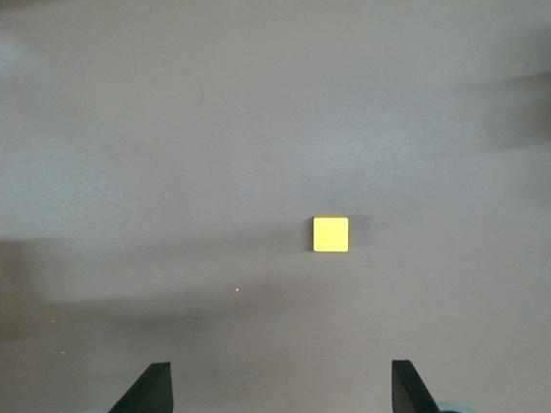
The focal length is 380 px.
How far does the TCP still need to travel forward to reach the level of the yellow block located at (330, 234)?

Around 39.5 cm.

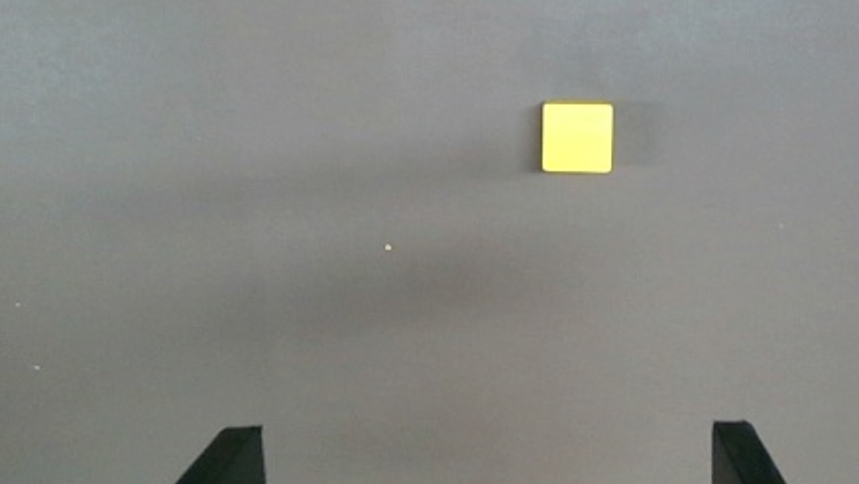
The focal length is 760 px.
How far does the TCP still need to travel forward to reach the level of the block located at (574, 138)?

Around 40.4 cm.

